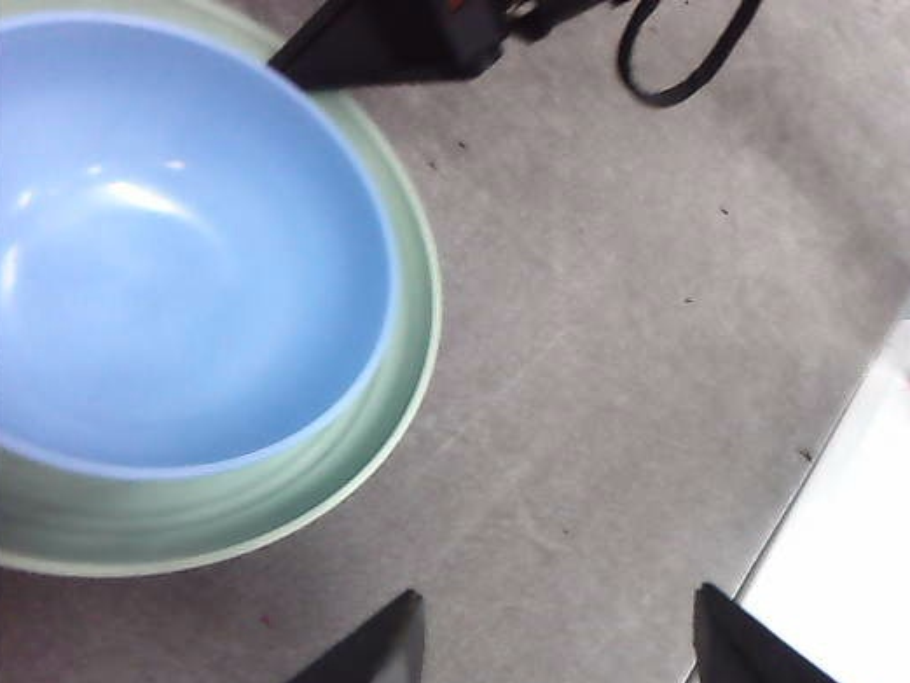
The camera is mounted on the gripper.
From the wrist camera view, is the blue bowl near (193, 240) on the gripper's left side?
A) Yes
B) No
A
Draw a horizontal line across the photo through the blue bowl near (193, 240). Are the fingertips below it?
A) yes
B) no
A
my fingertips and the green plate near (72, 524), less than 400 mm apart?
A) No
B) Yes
B
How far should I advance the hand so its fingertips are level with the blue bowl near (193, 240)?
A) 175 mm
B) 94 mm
A
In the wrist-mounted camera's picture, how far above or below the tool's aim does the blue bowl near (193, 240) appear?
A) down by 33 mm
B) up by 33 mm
B
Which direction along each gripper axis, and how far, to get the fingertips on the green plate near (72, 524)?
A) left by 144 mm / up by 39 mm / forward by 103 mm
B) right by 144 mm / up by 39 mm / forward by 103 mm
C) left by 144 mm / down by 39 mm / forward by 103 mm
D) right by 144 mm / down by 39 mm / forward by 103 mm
C
